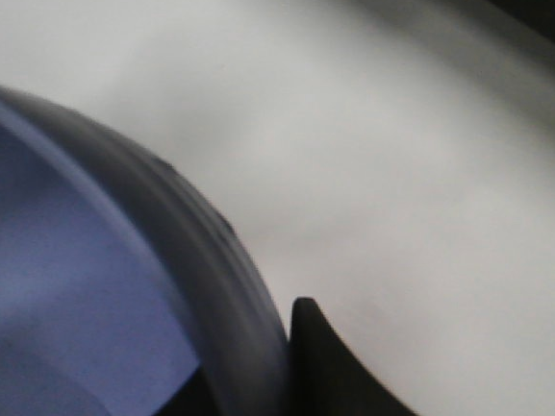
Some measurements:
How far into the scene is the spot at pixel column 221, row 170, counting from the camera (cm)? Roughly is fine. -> It's about 33 centimeters away.
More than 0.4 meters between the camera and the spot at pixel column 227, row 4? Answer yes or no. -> no
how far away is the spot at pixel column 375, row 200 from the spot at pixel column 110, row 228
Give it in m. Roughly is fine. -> Roughly 0.18 meters.
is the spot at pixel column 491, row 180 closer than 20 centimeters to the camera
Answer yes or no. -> no
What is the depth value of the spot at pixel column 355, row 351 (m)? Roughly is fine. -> 0.38 meters.
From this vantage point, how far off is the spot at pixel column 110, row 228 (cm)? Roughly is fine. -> Around 14 centimeters.
